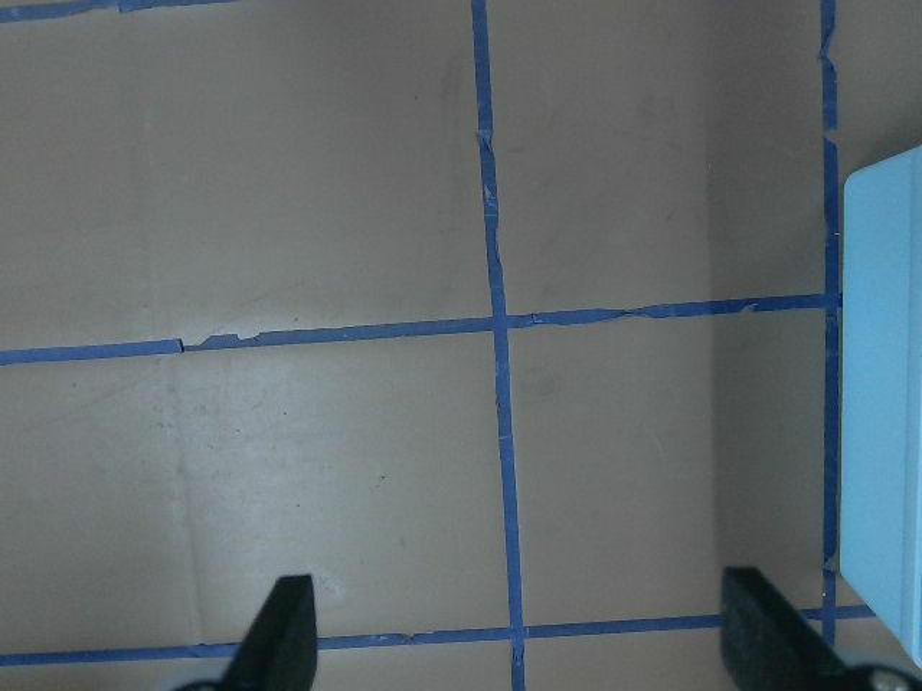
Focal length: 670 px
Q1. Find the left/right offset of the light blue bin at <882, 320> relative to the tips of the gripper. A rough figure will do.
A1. Should be 26cm right.

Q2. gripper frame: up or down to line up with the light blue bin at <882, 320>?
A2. Go up.

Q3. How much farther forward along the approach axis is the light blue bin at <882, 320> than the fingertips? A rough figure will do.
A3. About 28cm along the axis.

